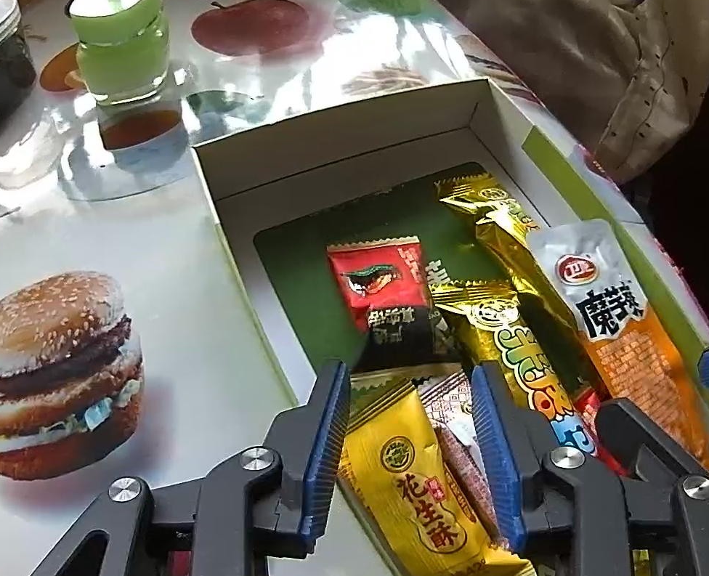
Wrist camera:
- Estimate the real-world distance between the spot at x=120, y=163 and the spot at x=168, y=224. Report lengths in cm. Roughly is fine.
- 5 cm
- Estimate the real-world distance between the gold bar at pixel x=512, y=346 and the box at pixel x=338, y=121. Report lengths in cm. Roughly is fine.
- 11 cm
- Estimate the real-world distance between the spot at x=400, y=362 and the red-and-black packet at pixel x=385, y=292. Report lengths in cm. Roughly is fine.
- 3 cm
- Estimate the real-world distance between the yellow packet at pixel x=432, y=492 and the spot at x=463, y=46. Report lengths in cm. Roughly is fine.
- 28 cm
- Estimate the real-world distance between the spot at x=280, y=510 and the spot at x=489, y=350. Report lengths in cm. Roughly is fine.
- 10 cm
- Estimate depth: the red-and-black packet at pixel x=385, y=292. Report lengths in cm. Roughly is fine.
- 16 cm
